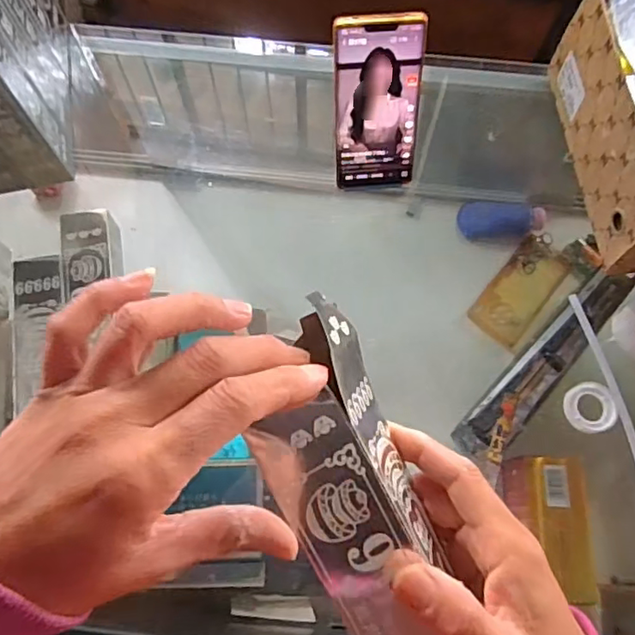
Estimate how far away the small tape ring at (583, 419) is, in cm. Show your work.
Edges: (562, 408), (616, 408)
Actual span parallel to the image plane: about 4.7 cm
Span in pixels = 616 - 562 = 54 px
Focal length: about 570 px
Distance from the camera = focal length * actual span / span in pixels = 570 * 4.7 / 54 = 49.6 cm
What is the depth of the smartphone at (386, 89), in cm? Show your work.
Edges: (380, 14), (384, 186)
Actual span parallel to the image plane: about 15.1 cm
Span in pixels = sqrt((384 - 380)^2 + (186 - 14)^2) = 172 px
Distance from the camera = focal length * actual span / span in pixels = 570 * 15.1 / 172 = 50.0 cm
